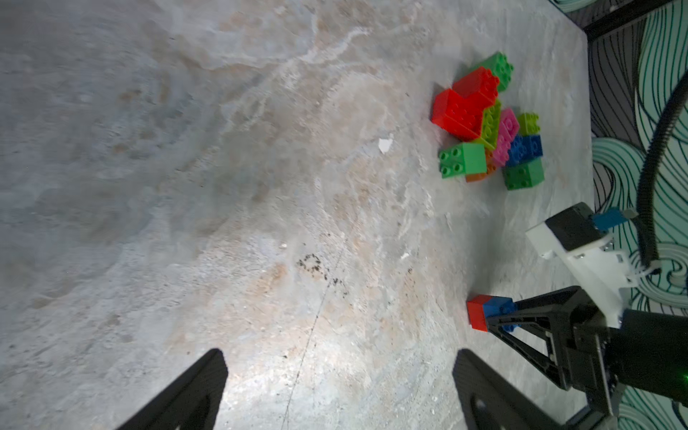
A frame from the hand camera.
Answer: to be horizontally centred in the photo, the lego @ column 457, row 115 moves left.
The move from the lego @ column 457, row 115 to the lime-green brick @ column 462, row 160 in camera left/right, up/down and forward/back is 0.001 metres right, 0.051 metres down and 0.009 metres back.
